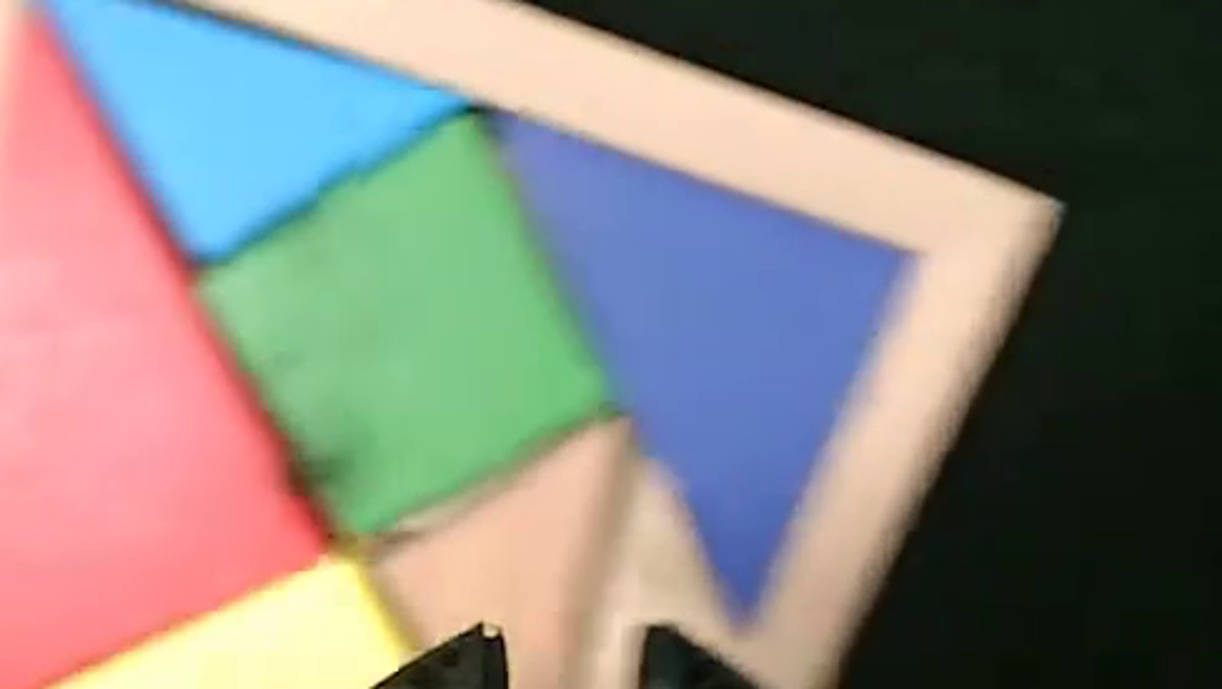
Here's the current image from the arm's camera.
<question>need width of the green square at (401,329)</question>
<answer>approx. 37 millimeters</answer>
